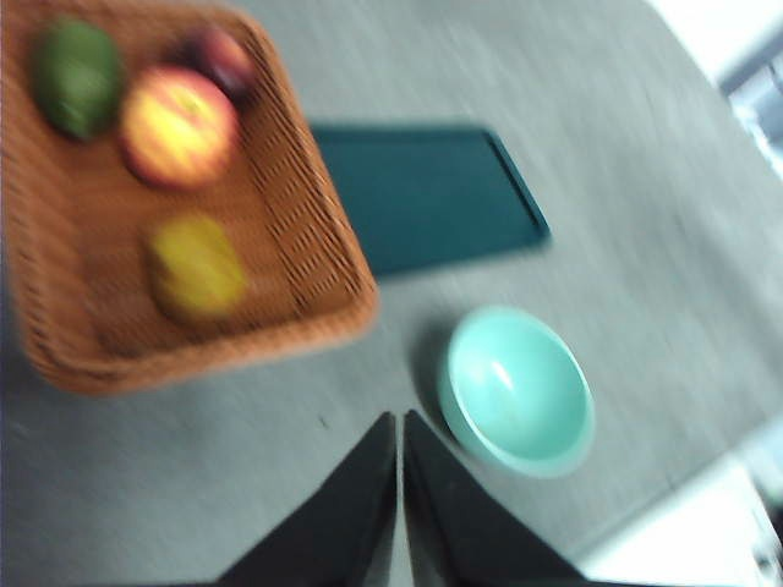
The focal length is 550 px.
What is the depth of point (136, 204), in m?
0.38
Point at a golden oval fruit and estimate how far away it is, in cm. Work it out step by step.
Location: (197, 265)
Edges: (181, 218), (211, 321)
Size in pixels = sqrt((211 - 181)^2 + (321 - 218)^2) = 107 px
True size ≈ 6.5 cm
Distance from the camera = focal length * true size / size in pixels = 550 * 6.5 / 107 = 33.4 cm
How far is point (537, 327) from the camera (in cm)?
44.4
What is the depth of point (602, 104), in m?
0.76
